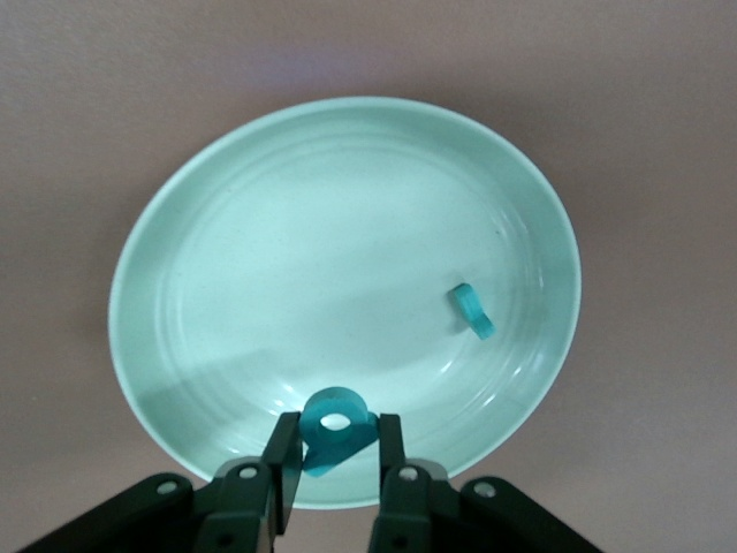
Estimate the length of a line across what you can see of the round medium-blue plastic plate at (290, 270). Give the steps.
True size ≈ 18.7 cm
Edges: (112, 291), (580, 282)
Apparent size = √((580 − 112)² + (291 − 282)²) = 468 px
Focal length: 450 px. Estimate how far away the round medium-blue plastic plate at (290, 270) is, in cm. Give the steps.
Depth = focal length × true size / apparent size = 450 × 18.7 / 468 = 18.0 cm
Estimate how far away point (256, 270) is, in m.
0.189
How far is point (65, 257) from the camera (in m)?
0.179
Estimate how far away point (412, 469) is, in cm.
11.8
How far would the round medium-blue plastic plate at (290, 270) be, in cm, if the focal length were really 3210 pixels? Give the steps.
Depth = focal length × true size / apparent size = 3210 × 18.7 / 468 = 128.3 cm
